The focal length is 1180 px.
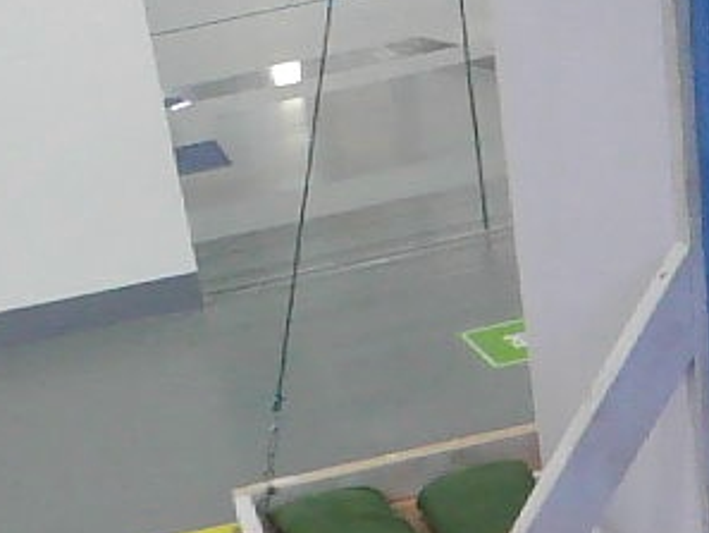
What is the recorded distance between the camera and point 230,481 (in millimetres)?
2376

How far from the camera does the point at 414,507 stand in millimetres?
2105

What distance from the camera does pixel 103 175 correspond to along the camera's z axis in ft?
11.273

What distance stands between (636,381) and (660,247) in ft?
0.565

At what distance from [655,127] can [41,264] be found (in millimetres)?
2366

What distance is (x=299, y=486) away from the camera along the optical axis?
2.101 meters

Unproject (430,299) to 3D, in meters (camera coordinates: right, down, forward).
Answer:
(0.207, 0.093, 3.299)

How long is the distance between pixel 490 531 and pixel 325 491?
0.349m

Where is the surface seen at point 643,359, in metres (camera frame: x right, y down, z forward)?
(0.337, 0.112, 1.452)

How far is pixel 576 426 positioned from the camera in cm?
146.0

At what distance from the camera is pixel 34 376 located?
3.172 meters

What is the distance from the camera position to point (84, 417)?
9.289 feet

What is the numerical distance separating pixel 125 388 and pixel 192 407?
275mm

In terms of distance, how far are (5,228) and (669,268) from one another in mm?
2406

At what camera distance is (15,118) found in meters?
3.347

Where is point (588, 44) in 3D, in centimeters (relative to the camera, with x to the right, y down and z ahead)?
(29.6, -28.4, 160.8)

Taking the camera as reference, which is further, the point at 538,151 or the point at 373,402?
the point at 373,402

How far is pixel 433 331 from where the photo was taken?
3074mm

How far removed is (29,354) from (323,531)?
5.636 feet
